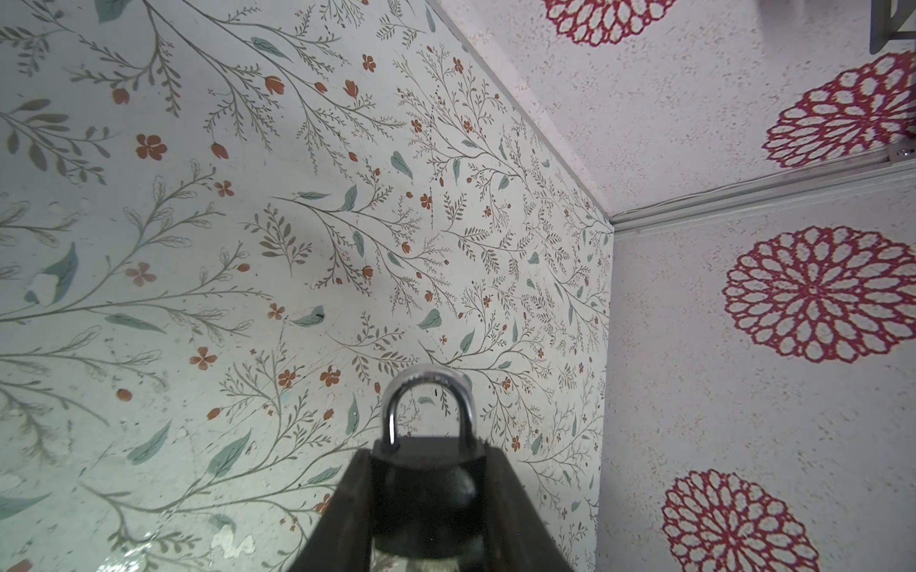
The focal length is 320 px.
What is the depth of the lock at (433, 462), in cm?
8.6
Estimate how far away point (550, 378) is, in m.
0.49
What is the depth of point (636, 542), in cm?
54.2
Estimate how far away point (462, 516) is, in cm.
8.4
